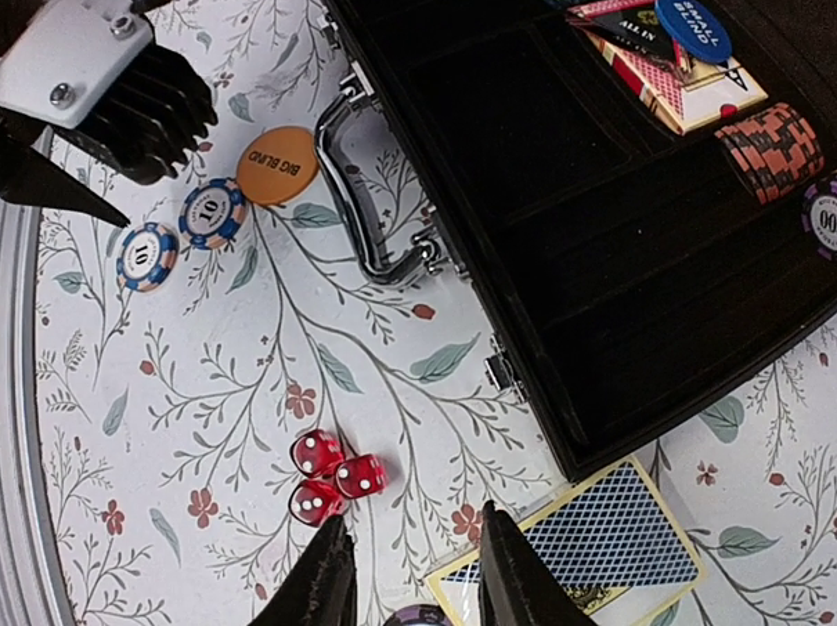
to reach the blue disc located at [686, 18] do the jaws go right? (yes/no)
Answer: yes
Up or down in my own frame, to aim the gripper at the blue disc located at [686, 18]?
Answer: Shift up.
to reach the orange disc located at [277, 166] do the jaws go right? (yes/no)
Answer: no
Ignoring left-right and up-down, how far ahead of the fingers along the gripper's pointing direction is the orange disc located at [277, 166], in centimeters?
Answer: That'd be 18.0 centimeters.
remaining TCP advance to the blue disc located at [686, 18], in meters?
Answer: 0.162 meters from the fingertips.
